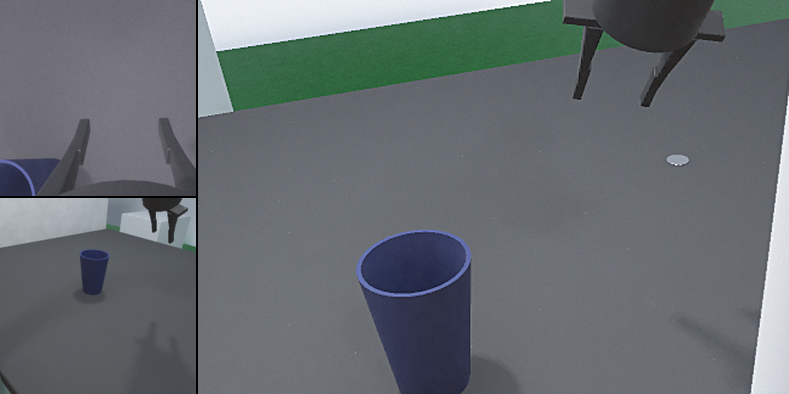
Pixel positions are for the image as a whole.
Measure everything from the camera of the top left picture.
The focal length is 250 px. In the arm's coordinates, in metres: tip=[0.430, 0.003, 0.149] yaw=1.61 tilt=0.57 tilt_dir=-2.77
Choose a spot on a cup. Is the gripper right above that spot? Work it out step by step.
Cup: at (12, 177)
Where the gripper would land: (151, 125)
Error right in the picture ≈ -0.167 m
Error up in the picture ≈ -0.062 m
Picture right, in the arm's axes = (cos(yaw), sin(yaw)) = (cos(1.61), sin(1.61)) = (-0.039, 0.999)
Picture up, in the arm's axes = (-sin(yaw), cos(yaw)) = (-0.999, -0.039)
Move = error right * picture right + error up * picture up = -0.167 * (-0.039, 0.999) + (-0.062) * (-0.999, -0.039) = (0.068, -0.164) m
Goal = tip + move = (0.430, 0.003) + (0.068, -0.164) = (0.498, -0.161) m
Length of the move = sqrt(0.068^2 + (-0.164)^2) = 0.178 m
Lined up (within 0.02 m)? 0.178 >= 0.02, so no
